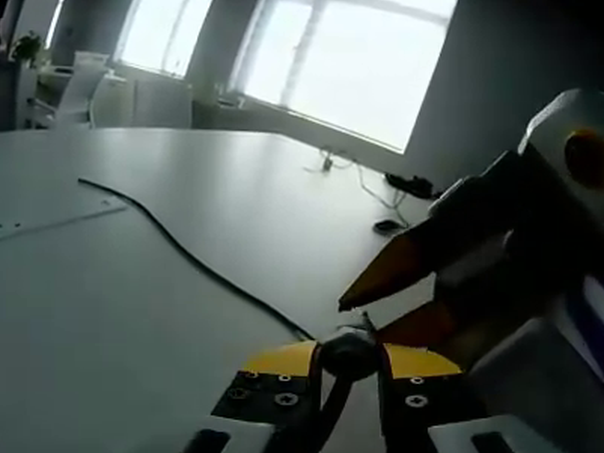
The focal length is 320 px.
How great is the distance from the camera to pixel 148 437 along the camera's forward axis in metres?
0.207

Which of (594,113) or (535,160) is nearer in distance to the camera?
(594,113)

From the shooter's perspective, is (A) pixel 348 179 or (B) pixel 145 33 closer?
(A) pixel 348 179

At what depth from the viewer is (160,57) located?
138.32 inches

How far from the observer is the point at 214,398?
0.275 m

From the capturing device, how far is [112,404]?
0.220 meters

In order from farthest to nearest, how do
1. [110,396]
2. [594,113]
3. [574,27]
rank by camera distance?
[574,27], [110,396], [594,113]

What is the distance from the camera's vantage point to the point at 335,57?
96.10 inches

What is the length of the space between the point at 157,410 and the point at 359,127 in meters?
2.515

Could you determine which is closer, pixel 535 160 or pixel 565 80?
pixel 535 160

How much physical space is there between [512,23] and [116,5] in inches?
224.35

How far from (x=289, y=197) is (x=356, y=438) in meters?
0.732

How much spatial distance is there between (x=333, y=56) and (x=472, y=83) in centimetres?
119.6

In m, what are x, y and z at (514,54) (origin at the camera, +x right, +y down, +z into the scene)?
(1.507, -1.242, 1.681)

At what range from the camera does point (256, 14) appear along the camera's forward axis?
8.825ft

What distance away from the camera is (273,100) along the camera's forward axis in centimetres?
281.6

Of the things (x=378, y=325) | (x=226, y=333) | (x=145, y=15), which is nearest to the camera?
(x=226, y=333)

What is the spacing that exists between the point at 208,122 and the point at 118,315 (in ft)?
8.105

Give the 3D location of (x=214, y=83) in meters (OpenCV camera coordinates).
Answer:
(-0.970, -1.483, 3.059)

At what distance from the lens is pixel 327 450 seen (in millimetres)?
247

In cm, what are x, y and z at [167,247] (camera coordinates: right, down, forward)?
(-22.2, 3.7, 49.3)

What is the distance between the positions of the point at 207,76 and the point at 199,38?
1.751 ft

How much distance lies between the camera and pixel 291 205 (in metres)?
0.878
